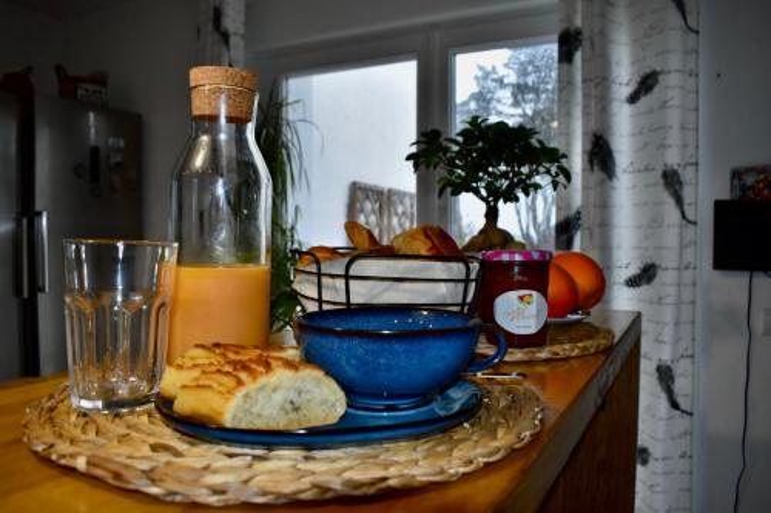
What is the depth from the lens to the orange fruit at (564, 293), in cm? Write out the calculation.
Opposite edges: (552, 261), (552, 318)
Actual size across the line of sight ≈ 8.2 cm
Apparent size = 318 - 261 = 57 px
Focal length ≈ 610 px
Depth = focal length · actual size / apparent size = 610 · 8.2 / 57 = 87.8 cm
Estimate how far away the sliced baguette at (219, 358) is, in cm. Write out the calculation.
Opposite edges: (158, 389), (297, 346)
Actual size across the line of sight ≈ 10.4 cm
Apparent size = √((297 - 158)² + (389 - 346)²) = 145 px
Depth = focal length · actual size / apparent size = 610 · 10.4 / 145 = 43.8 cm
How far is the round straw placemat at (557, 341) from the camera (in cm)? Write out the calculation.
Opposite edges: (477, 352), (615, 335)
Actual size across the line of sight ≈ 17.7 cm
Apparent size = √((615 - 477)² + (352 - 335)²) = 139 px
Depth = focal length · actual size / apparent size = 610 · 17.7 / 139 = 77.7 cm
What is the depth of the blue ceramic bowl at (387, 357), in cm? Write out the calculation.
Opposite edges: (300, 352), (507, 352)
Actual size across the line of sight ≈ 14.4 cm
Apparent size = 507 - 300 = 207 px
Depth = focal length · actual size / apparent size = 610 · 14.4 / 207 = 42.4 cm
